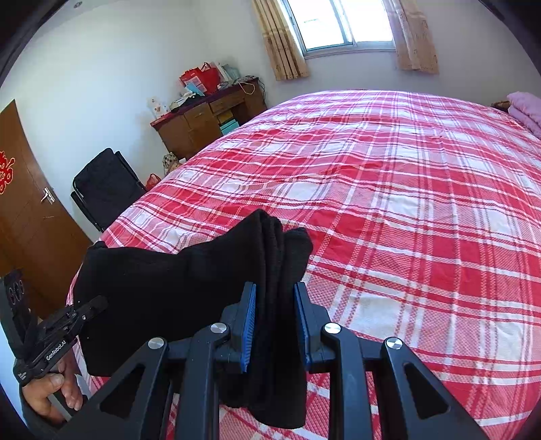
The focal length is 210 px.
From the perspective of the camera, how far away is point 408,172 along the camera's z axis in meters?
0.287

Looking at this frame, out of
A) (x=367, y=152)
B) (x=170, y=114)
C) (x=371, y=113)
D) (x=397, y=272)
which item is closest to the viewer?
(x=397, y=272)

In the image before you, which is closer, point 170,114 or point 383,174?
point 383,174

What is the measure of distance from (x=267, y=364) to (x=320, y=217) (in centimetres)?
20.7

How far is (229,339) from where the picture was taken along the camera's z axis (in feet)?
0.240

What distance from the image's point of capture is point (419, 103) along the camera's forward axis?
1.885 ft

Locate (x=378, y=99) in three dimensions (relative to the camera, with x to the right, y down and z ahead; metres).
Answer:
(0.451, -0.570, 0.664)

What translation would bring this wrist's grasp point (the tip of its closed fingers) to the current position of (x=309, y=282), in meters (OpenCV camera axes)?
(0.037, 0.015, 0.082)

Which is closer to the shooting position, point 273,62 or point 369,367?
point 369,367

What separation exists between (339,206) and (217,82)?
242.2 centimetres

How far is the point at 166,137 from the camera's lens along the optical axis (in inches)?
68.57

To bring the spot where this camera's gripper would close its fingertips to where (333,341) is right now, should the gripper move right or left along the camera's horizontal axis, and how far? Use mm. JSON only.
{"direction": "right", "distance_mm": 22}

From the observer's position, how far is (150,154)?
174.7 cm

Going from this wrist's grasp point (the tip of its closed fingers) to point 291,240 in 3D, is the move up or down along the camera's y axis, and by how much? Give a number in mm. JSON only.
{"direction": "up", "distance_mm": 32}

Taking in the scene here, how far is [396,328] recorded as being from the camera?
0.484ft

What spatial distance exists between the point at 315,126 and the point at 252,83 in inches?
75.60

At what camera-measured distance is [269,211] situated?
31.6 cm

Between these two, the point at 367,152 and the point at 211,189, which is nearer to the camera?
the point at 367,152

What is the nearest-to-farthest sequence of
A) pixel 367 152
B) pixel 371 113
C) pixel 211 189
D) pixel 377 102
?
pixel 367 152, pixel 211 189, pixel 371 113, pixel 377 102

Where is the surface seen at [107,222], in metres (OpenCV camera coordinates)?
(-1.352, -0.092, 1.299)

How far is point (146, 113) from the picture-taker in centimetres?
156.8

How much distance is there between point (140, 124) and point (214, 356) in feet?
7.520

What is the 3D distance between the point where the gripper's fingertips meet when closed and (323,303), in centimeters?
8.4

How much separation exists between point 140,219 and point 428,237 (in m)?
0.544

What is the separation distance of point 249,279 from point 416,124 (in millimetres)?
617

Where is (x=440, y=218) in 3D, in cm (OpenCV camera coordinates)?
(21.8, -2.0, 20.5)

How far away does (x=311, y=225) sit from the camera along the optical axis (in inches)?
10.54
